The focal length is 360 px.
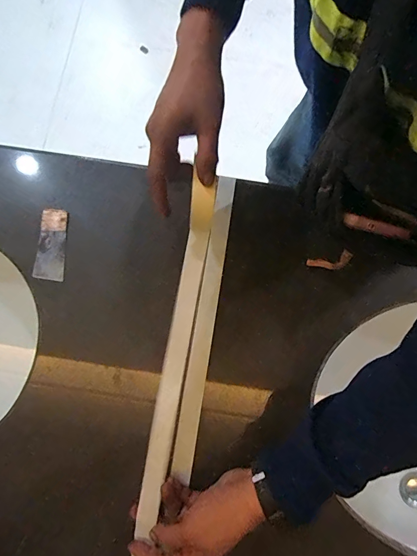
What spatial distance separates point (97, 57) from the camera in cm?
155.0

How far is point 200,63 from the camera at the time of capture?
0.341 meters

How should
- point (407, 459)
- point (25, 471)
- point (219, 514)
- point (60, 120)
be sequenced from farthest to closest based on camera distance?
1. point (60, 120)
2. point (25, 471)
3. point (219, 514)
4. point (407, 459)

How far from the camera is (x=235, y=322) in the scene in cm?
47.3

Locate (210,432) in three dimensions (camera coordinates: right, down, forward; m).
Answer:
(0.003, 0.192, 0.442)

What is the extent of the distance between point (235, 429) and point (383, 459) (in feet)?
0.599

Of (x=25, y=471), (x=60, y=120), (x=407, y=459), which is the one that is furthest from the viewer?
(x=60, y=120)

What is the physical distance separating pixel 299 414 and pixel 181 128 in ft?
1.167

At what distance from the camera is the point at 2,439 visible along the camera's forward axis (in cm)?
43.6

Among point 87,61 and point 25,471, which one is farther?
point 87,61

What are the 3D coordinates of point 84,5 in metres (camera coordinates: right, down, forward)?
(-0.531, -1.163, 1.548)

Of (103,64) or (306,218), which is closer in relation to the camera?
(306,218)

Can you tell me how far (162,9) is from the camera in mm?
1713

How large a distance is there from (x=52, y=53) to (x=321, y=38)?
153.4cm

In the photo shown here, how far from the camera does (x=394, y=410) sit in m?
0.311

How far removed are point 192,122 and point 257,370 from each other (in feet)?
0.988

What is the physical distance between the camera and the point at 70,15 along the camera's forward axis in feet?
4.975

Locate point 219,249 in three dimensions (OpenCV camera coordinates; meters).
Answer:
(0.015, -0.038, 0.493)

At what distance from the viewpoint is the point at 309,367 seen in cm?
46.0

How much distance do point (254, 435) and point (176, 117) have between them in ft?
1.214

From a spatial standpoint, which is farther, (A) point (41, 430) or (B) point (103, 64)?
(B) point (103, 64)

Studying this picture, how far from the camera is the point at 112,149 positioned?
5.130 ft

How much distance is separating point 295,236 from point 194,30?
261mm
